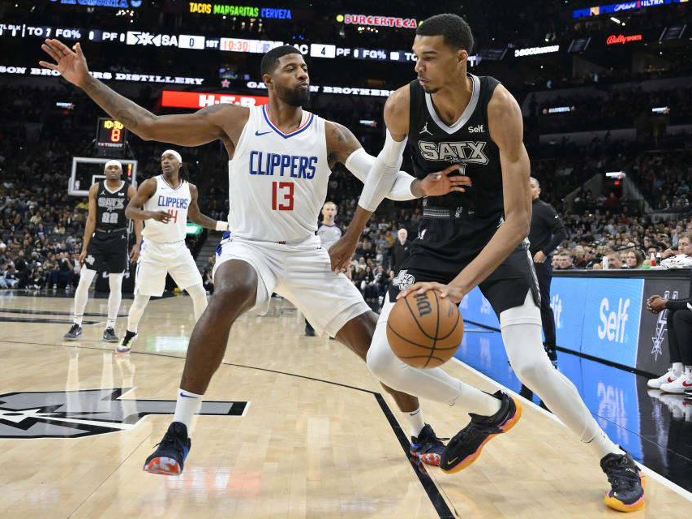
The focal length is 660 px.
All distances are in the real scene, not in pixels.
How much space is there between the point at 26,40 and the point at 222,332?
36.8 meters

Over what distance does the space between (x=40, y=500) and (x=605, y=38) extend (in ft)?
110

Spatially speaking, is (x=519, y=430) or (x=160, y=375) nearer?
(x=519, y=430)

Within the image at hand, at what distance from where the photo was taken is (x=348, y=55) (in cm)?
3284

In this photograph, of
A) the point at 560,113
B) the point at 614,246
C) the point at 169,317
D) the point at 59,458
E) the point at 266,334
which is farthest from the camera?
the point at 560,113

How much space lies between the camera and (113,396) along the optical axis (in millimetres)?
4578

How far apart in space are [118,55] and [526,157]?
35.7 m

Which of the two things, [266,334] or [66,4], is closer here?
[266,334]

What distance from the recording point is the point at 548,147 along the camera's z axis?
32346mm

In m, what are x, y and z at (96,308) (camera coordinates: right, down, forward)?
(-5.13, 1.01, 13.53)

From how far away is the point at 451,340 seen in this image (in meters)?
2.50

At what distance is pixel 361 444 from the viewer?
11.7 ft

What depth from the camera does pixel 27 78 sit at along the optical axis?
113ft

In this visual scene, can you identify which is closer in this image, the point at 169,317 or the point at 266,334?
the point at 266,334

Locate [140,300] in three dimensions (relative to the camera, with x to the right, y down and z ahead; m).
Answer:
(-2.19, 0.44, 7.02)

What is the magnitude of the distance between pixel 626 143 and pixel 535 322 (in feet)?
99.5

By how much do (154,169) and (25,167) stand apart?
18.6 ft

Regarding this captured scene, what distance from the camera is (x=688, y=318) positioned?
5.64 meters

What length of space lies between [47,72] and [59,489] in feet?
114

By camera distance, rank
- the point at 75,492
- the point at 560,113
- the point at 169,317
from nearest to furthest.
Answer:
the point at 75,492 < the point at 169,317 < the point at 560,113

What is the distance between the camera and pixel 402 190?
3138 mm

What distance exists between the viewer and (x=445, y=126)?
289 centimetres

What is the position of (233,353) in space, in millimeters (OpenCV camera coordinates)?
(-1250, 1039, 7293)
